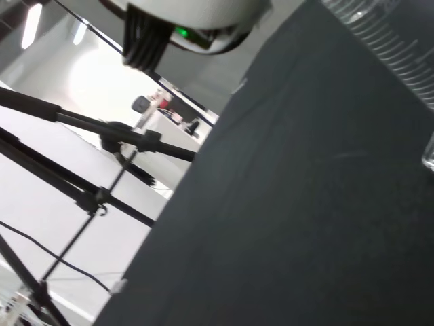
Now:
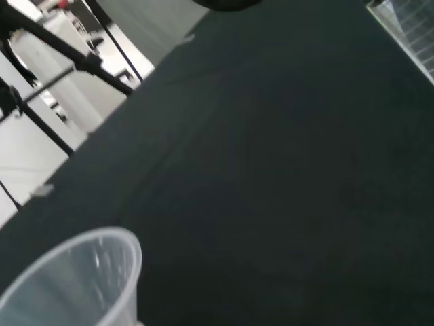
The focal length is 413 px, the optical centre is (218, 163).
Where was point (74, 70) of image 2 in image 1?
[137, 153]
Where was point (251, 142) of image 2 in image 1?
[300, 164]
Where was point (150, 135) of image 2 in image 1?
[206, 194]
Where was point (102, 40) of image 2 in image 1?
[198, 123]
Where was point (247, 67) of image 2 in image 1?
[292, 83]
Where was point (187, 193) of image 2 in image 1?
[234, 254]
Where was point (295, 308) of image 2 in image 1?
out of view
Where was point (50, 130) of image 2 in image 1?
[149, 219]
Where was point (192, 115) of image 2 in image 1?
[242, 158]
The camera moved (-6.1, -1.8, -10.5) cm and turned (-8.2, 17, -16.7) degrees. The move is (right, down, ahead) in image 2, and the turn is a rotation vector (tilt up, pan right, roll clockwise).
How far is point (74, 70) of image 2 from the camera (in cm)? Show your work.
In image 1: (137, 153)
Lens distortion: small
Without the rotation = (137, 153) rotated by (8.2, -17, 16.7) degrees = (13, 44)
Disparity in x = 13 − 74 = -61 px
Pixels from centre = 13 − 218 = -205 px
Depth = (focal length × move right − pixels from centre × move ahead) ÷ disparity = (413 × (-6.1) − (-205) × (-10.5)) ÷ (-61) = (-2519.3 − 2152.5) ÷ (-61) = -4671.8 ÷ (-61) = 76.6 cm
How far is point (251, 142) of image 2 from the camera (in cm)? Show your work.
In image 1: (300, 164)
Lens distortion: small
Without the rotation = (300, 164) rotated by (8.2, -17, 16.7) degrees = (183, 111)
Disparity in x = 183 − 251 = -68 px
Pixels from centre = 183 − 218 = -35 px
Depth = (focal length × move right − pixels from centre × move ahead) ÷ disparity = (413 × (-6.1) − (-35) × (-10.5)) ÷ (-68) = (-2519.3 − 367.5) ÷ (-68) = -2886.8 ÷ (-68) = 42.5 cm
